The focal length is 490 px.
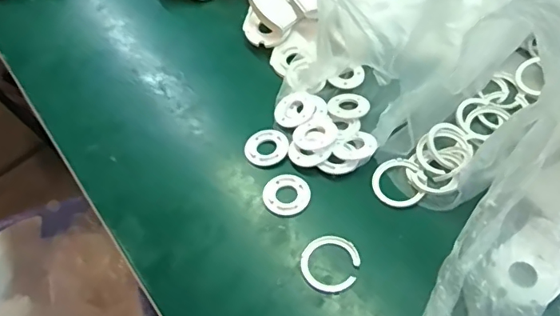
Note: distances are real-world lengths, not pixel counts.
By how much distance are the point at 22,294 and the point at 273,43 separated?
2.787 ft

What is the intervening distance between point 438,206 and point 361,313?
0.410 ft

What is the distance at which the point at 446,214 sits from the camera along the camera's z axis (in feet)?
1.432

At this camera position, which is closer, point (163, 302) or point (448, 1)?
point (163, 302)

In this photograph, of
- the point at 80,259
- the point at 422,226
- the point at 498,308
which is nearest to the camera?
the point at 498,308

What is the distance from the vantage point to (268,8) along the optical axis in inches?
23.43

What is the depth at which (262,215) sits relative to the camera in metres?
0.455

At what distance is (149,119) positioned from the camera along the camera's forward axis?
21.41 inches

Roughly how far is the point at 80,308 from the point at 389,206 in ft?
2.887

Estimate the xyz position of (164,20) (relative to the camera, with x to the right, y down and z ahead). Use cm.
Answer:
(-15.1, -18.1, 66.4)

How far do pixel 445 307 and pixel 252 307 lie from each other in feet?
0.514

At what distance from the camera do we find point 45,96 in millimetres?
568

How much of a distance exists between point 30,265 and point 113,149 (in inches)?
29.71

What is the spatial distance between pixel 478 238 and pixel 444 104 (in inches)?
6.76

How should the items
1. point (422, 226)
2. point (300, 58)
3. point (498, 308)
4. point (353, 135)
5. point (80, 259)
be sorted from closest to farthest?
point (498, 308)
point (422, 226)
point (353, 135)
point (300, 58)
point (80, 259)

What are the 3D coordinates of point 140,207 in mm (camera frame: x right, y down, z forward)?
(-132, 48, 471)

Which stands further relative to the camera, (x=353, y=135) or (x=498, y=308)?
(x=353, y=135)

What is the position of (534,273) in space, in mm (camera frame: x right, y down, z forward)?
(217, 98, 399)

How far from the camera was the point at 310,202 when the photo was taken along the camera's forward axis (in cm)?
46.0

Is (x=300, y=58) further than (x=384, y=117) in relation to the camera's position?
Yes

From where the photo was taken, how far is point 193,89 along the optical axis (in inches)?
22.52

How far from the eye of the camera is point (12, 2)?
2.238 feet

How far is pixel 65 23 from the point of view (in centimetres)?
65.1
